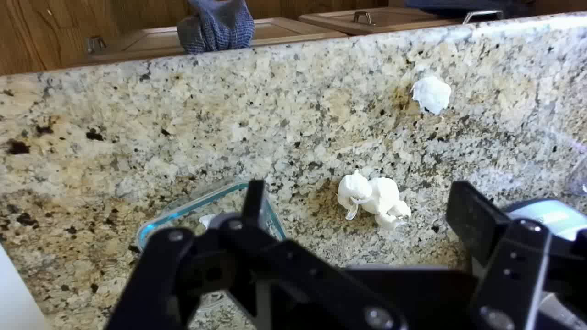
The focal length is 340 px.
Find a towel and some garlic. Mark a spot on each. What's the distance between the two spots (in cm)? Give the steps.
Towel: at (218, 30), depth: about 46.7 cm
Garlic: at (355, 190), depth: about 47.1 cm
Gap across the image: about 29.3 cm
Depth gap = 47.1 - 46.7 = 0.4 cm
Straight-line distance = sqrt(gap across the image^2 + depth gap^2) = sqrt(29.3^2 + 0.4^2) = 29.3 cm
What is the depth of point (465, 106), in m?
0.501
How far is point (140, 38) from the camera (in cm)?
81.4
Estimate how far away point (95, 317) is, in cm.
50.1
